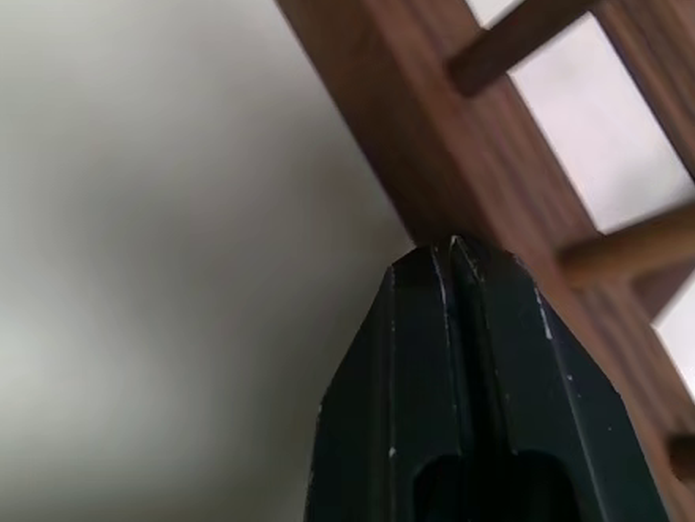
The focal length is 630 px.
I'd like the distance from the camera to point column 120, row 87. It's 9.4 centimetres away.
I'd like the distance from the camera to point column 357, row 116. It's 10.7 centimetres away.
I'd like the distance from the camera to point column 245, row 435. It's 9.0 centimetres away.
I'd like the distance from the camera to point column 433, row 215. It's 10.4 centimetres away.
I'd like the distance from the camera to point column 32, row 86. It's 8.8 centimetres away.
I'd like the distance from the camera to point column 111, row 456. It's 8.2 centimetres away.
